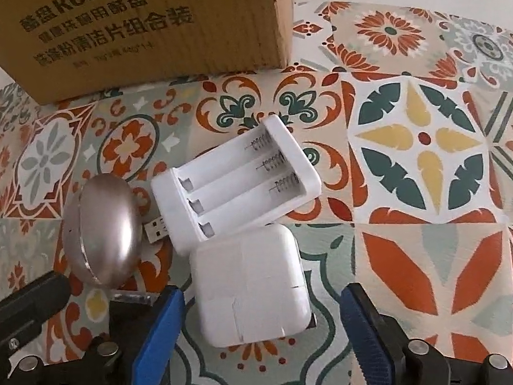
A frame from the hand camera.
(1) Please say whether the white square power adapter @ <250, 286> is too wide for gripper fingers that open to 2 centimetres.
Solution: Yes.
(2) Which 3D move takes the white battery holder @ <257, 176> to the white square power adapter @ <250, 286>, stated as camera left/right, up/down and forward/back distances? Measure in centimeters. Roughly is fine. Count right and up and forward as positive.
Solution: +0, -5, -4
